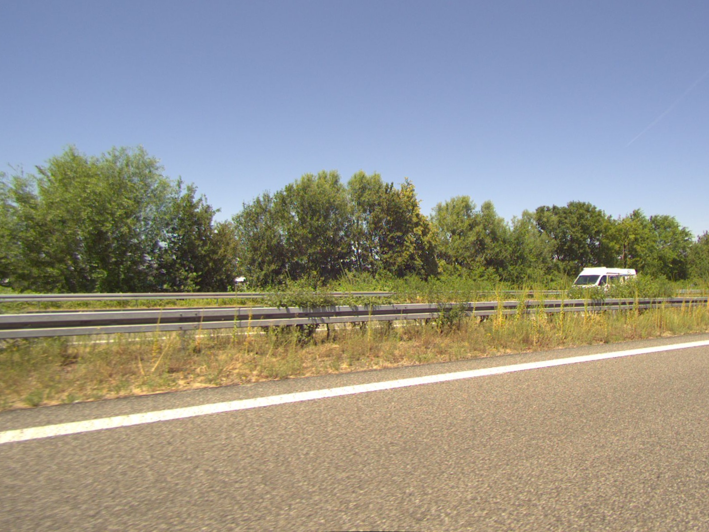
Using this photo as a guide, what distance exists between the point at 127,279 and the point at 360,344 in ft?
73.1

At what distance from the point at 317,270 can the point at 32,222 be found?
679 inches

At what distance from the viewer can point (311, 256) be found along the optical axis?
3167cm

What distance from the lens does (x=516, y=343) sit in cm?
838

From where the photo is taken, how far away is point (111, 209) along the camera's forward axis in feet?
81.8

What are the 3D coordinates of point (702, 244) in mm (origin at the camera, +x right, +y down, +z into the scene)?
(53294, -3149, 64448)

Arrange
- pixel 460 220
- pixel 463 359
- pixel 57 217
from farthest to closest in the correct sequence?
1. pixel 460 220
2. pixel 57 217
3. pixel 463 359

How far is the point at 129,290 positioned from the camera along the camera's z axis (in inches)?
894

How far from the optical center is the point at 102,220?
24.3 meters

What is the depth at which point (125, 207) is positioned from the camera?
25.1 metres

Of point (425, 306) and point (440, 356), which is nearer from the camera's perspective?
point (440, 356)

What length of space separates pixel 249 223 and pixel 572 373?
26027 millimetres

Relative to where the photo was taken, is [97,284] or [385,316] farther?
[97,284]

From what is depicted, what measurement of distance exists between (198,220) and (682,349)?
25865mm

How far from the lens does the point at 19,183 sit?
24.4m

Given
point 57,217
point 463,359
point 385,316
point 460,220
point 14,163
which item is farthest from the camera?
point 460,220

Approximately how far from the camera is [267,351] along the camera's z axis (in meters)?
6.94

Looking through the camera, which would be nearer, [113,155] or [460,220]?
[113,155]

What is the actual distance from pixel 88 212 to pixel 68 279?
4.88 metres

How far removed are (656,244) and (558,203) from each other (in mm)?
16840

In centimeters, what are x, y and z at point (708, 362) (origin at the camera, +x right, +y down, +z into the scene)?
(592, 155, 703)

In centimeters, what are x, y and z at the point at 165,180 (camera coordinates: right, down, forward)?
(-1103, -479, 2607)

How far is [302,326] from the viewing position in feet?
26.0
